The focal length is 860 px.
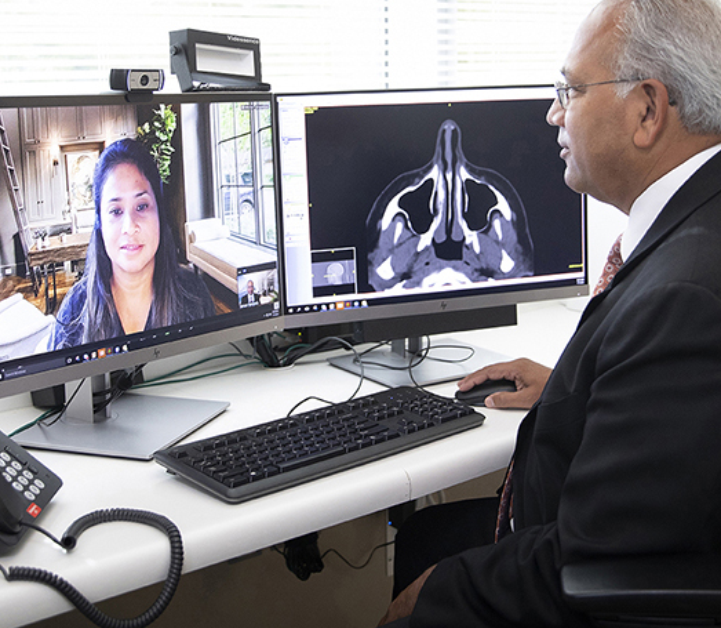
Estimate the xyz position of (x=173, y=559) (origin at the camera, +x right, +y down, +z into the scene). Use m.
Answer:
(-0.23, 0.31, 1.07)

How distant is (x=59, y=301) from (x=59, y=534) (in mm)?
380

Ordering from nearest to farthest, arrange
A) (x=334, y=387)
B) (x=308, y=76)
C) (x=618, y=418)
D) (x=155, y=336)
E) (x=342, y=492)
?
1. (x=618, y=418)
2. (x=342, y=492)
3. (x=155, y=336)
4. (x=334, y=387)
5. (x=308, y=76)

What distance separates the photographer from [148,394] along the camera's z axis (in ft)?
5.53

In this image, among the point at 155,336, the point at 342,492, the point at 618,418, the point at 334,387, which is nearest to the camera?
the point at 618,418

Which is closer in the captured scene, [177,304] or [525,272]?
[177,304]

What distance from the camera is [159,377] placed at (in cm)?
182

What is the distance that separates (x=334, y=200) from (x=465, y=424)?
53cm

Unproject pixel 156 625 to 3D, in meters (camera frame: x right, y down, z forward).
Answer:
(-0.44, 0.68, 1.86)

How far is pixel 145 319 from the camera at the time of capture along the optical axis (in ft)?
4.76

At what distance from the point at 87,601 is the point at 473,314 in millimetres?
1073

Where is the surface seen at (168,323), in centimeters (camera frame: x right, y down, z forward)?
(-33, 2, 149)

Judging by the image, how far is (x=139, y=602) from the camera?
1.78m

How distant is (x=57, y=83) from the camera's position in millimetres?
1878

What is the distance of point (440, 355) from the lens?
76.1 inches

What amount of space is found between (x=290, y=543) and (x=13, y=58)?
120 centimetres

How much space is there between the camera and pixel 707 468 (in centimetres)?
96

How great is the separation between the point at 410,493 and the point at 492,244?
69 centimetres

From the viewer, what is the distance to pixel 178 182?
150cm

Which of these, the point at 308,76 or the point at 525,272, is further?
the point at 308,76

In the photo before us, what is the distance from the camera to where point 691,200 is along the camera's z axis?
1.15m

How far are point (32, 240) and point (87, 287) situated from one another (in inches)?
4.5

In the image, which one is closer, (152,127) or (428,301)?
(152,127)
